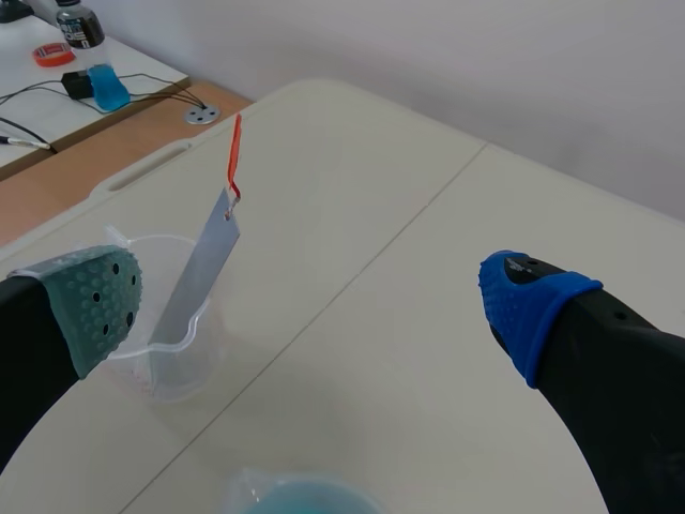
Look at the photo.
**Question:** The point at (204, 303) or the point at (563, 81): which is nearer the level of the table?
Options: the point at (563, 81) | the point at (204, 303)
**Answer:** the point at (563, 81)

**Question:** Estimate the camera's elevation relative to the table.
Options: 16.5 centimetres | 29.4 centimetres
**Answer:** 29.4 centimetres

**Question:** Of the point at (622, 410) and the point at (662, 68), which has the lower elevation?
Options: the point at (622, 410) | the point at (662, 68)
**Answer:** the point at (662, 68)

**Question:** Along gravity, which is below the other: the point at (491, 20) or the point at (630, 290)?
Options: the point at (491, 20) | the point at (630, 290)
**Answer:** the point at (630, 290)

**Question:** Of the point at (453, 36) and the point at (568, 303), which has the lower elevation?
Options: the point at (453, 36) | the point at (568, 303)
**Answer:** the point at (453, 36)

